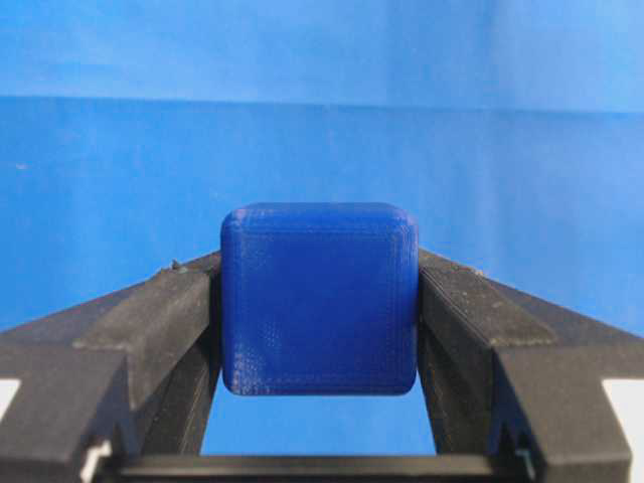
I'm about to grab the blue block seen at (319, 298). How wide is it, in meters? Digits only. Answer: 0.041
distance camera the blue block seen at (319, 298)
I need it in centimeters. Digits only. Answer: 13.2
